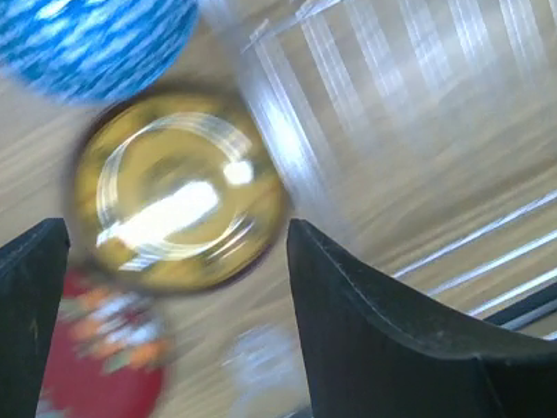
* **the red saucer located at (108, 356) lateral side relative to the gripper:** left
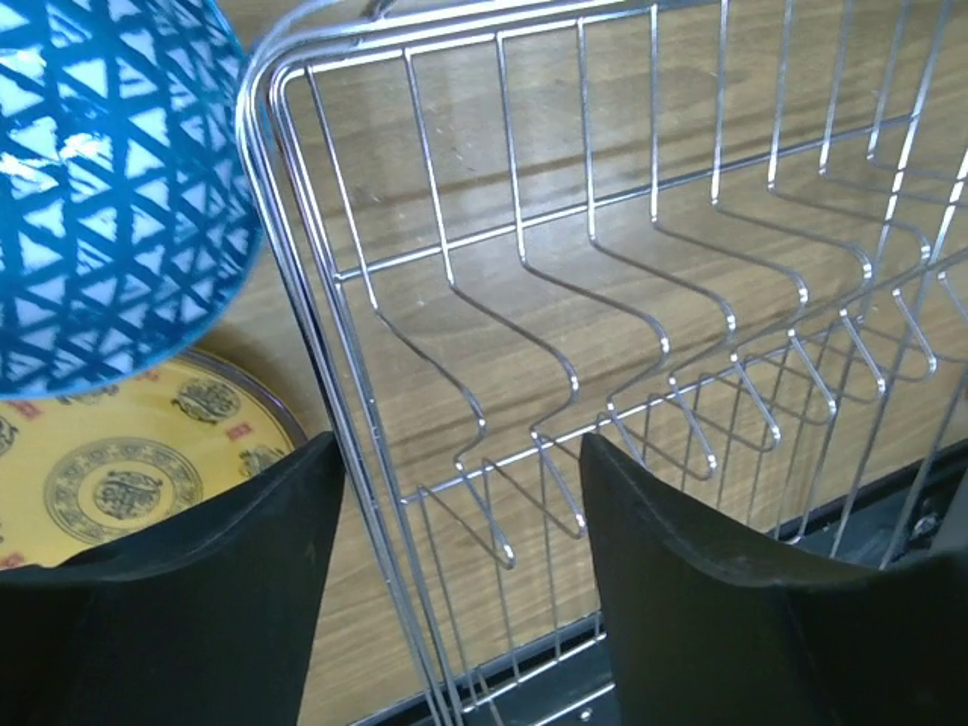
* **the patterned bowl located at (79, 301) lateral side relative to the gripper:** left
